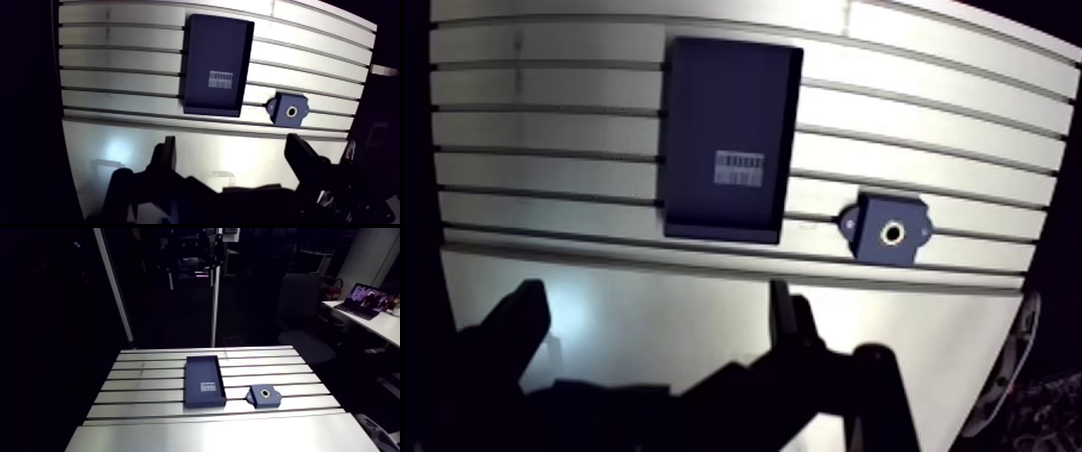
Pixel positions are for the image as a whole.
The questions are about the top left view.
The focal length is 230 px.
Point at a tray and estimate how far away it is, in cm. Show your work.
Pixel: (205, 42)
Edge pixels: (209, 115), (220, 17)
Size in pixels = √((220 - 209)² + (115 - 17)²) = 99 px
True size ≈ 21.0 cm
Depth = focal length · true size / size in pixels = 230 · 21.0 / 99 = 48.8 cm
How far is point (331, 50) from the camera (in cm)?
46.7
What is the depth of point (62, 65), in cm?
46.2
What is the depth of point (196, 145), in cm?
54.6
